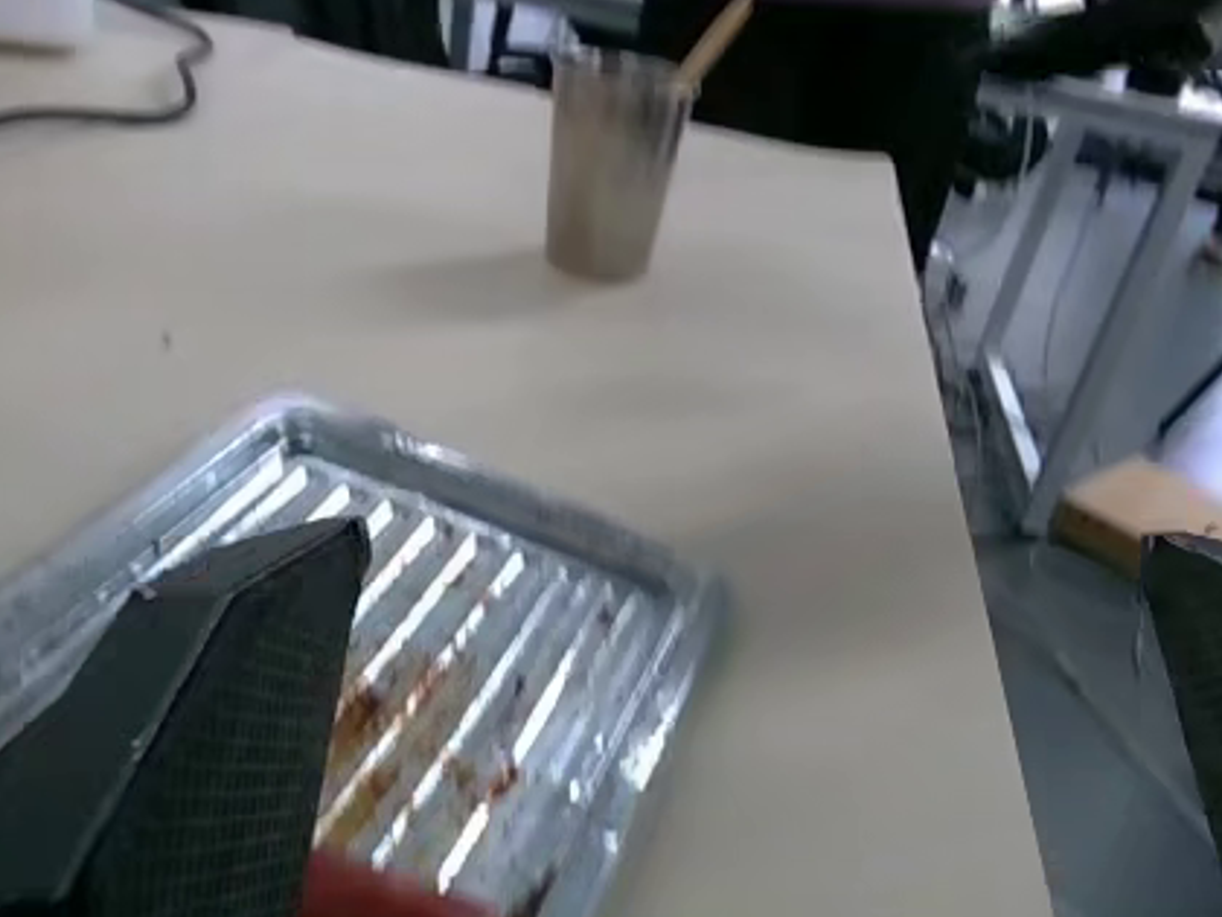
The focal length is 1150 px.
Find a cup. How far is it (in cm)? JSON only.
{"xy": [621, 109], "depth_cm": 46.8}
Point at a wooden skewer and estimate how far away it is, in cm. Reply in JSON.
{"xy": [691, 80], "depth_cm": 48.7}
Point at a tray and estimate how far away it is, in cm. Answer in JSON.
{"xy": [530, 641], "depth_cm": 28.3}
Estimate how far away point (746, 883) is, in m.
0.234
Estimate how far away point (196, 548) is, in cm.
28.9
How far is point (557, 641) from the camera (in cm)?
28.4
